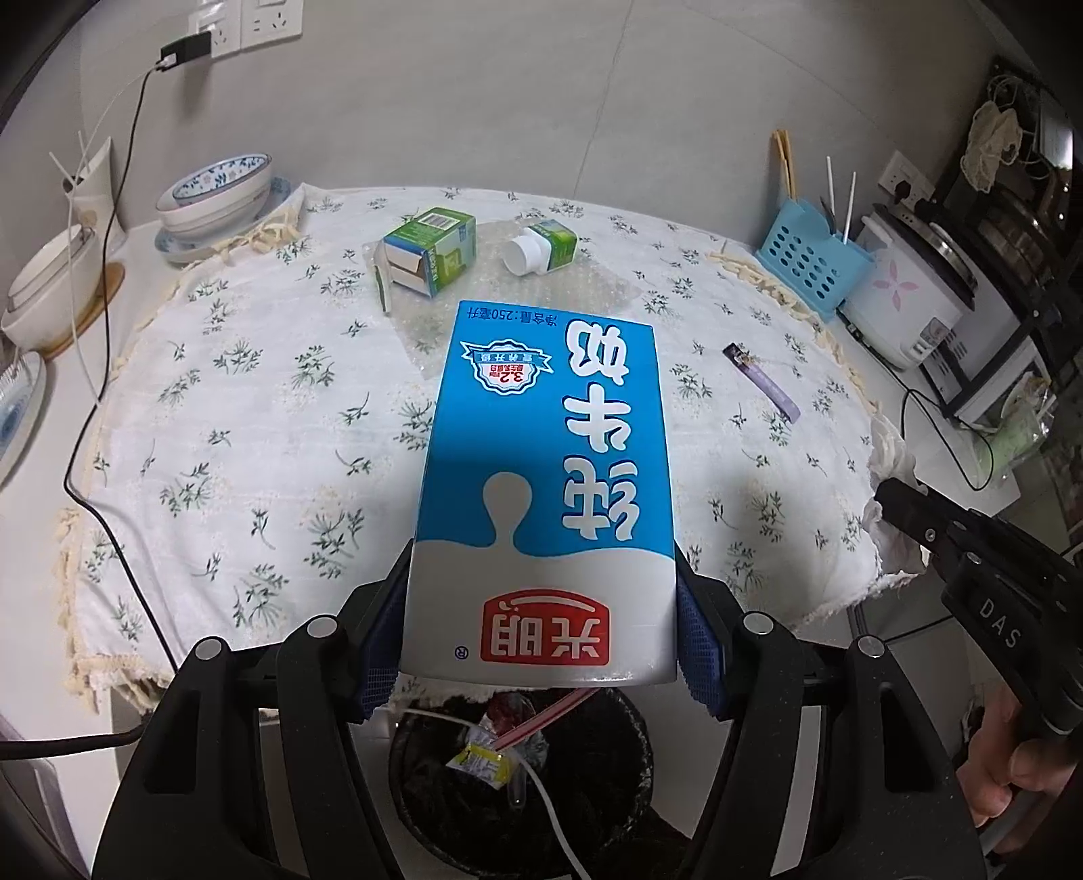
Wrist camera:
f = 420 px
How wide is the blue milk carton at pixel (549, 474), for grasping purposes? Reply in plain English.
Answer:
I'd say 2.5 in.
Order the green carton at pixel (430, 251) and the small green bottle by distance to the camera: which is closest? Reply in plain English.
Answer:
The green carton is closer to the camera.
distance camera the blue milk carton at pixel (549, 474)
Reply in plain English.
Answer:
The blue milk carton at pixel (549, 474) sits about 4.0 in away.
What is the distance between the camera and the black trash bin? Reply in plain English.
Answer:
Looks like 19.1 in.
